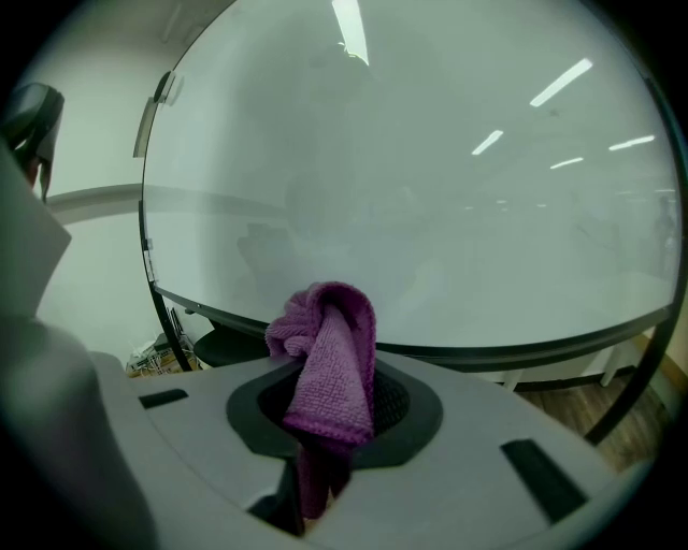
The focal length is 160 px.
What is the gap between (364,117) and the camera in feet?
0.655

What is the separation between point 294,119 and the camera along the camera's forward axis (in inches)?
9.13

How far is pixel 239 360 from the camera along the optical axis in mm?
587

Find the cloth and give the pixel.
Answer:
(329, 365)

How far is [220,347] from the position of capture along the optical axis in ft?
2.128
